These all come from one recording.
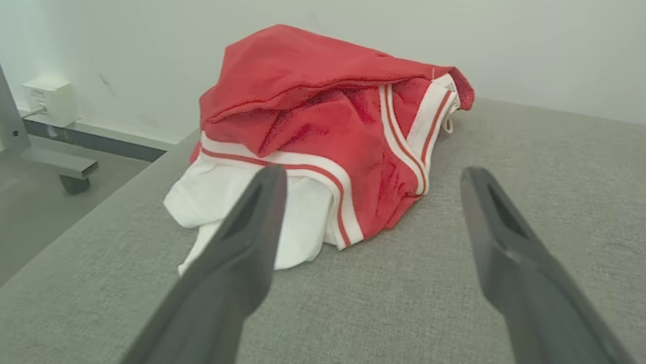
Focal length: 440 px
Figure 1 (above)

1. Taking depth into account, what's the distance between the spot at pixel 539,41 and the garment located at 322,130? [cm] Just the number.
46.7
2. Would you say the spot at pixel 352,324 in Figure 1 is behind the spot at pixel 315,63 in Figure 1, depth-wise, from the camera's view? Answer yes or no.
No
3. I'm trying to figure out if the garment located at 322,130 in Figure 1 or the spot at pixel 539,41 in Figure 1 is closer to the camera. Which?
garment located at 322,130 in Figure 1
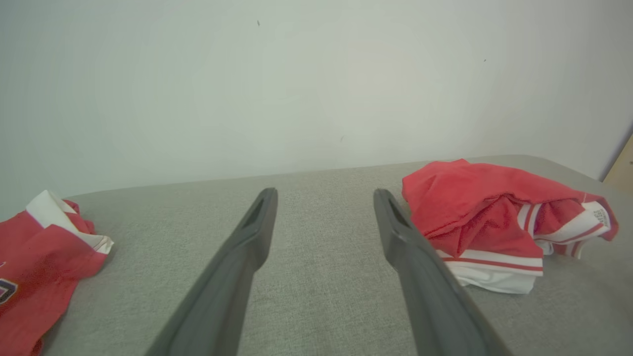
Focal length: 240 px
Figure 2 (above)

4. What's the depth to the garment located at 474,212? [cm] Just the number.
19.2
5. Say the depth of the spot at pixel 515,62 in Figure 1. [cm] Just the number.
61.1
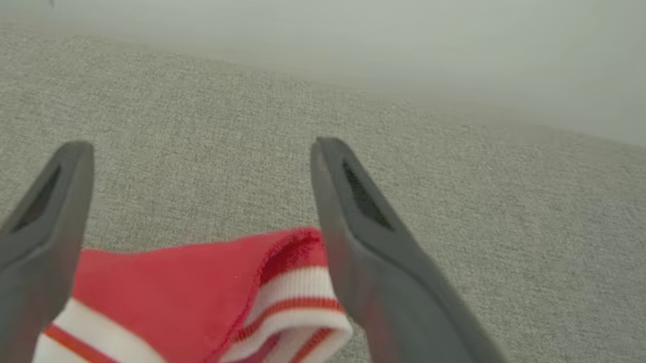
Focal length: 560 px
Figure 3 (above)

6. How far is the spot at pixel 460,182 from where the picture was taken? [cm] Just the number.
26.5
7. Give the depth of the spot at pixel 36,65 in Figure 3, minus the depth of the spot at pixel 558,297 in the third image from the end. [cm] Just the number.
19.1
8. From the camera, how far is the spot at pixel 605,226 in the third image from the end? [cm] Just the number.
28.0
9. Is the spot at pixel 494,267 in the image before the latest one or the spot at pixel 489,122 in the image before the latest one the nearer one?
spot at pixel 494,267 in the image before the latest one
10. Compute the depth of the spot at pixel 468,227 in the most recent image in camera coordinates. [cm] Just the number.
24.5
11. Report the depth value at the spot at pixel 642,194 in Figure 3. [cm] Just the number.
29.1
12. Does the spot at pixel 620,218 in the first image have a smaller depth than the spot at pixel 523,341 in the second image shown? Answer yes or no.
No
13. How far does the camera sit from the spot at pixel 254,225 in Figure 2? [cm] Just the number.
8.3
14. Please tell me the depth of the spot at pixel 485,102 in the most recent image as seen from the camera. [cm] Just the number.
49.4
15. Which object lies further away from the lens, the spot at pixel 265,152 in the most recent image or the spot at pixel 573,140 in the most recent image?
spot at pixel 573,140 in the most recent image
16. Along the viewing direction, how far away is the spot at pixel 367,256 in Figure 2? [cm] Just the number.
24.4
